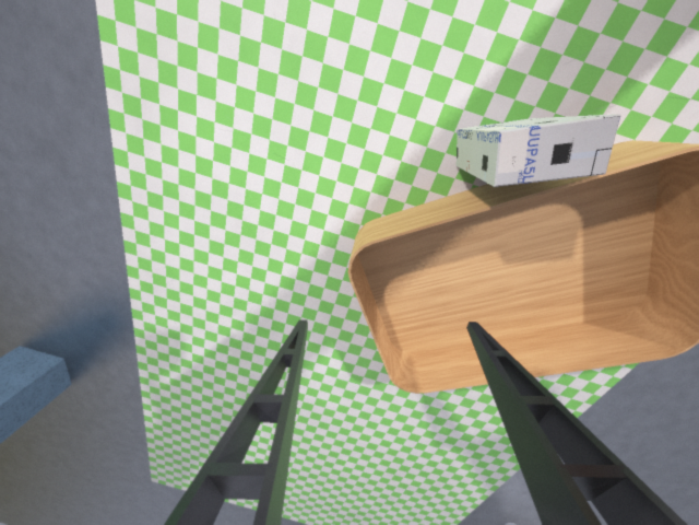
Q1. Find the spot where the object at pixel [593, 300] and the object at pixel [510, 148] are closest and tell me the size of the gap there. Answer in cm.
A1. 1 cm

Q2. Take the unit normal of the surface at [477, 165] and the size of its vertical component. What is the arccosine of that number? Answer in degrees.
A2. 90°

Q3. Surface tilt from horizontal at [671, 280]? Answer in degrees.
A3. 90°

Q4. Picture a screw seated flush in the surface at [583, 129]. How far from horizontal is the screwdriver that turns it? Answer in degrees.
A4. 90°

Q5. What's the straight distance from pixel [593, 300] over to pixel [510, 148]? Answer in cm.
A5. 21 cm

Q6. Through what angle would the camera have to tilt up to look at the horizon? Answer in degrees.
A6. 63°

